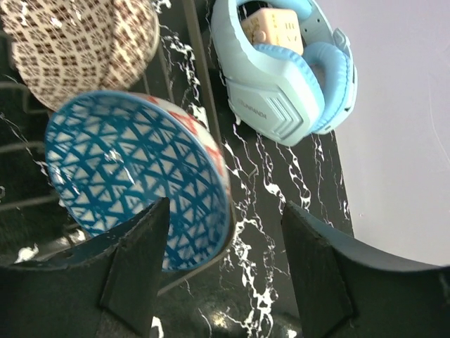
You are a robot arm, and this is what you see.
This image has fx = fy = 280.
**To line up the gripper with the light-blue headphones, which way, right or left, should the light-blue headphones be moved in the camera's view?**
Left

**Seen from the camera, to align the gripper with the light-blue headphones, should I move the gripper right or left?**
Right

